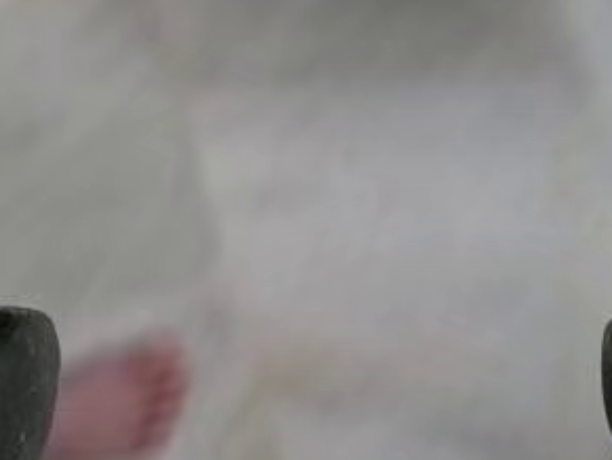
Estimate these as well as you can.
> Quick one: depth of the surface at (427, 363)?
26.5 inches
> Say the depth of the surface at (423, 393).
26.3 inches
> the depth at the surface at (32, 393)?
3.7 inches
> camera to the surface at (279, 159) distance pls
30.3 inches
